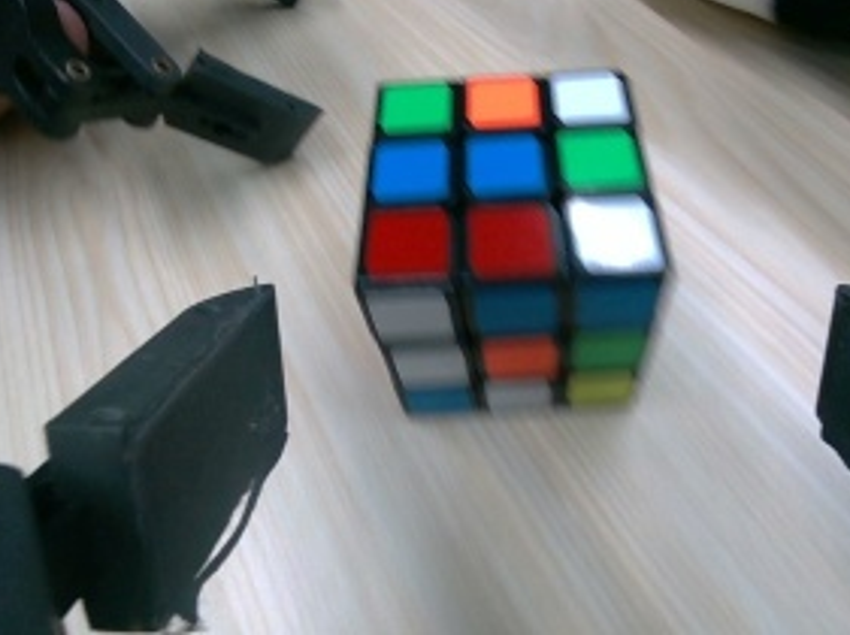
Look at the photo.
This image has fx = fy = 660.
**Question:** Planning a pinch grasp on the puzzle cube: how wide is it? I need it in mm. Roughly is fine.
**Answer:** I'd put it at 54 mm.

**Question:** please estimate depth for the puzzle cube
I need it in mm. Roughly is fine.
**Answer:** That's 120 mm.

